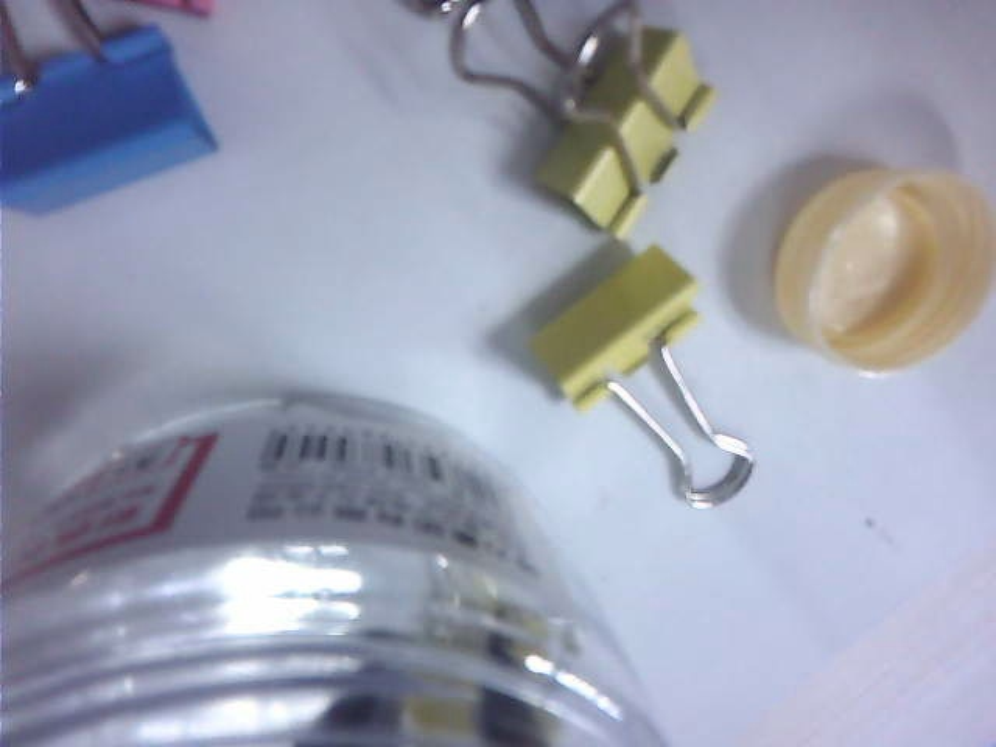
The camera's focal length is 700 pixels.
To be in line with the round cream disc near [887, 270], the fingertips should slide 0.072 metres right.
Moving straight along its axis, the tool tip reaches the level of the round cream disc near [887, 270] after 0.049 metres.
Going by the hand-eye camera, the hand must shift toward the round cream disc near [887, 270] up.
